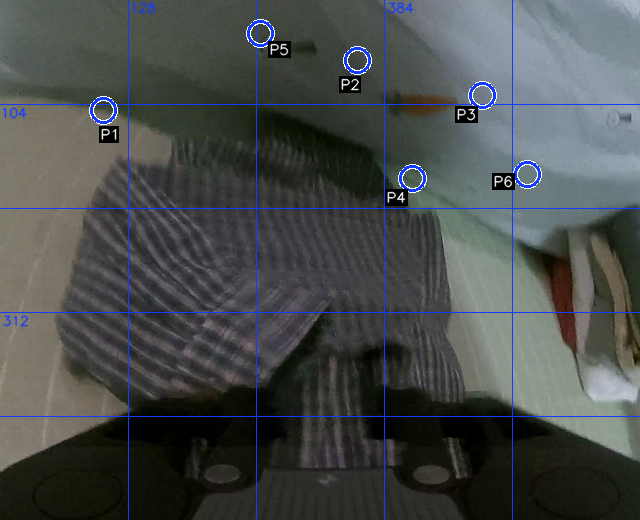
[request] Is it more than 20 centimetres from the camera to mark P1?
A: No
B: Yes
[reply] B
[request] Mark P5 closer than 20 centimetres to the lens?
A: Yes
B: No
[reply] B
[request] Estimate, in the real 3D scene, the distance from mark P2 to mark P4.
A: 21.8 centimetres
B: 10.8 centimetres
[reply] A
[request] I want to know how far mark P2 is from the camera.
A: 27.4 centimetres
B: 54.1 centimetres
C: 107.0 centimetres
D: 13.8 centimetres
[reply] A
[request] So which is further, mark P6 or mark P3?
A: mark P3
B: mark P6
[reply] B
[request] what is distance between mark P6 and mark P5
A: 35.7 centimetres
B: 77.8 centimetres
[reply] A
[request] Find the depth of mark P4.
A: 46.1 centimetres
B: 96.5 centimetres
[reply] A
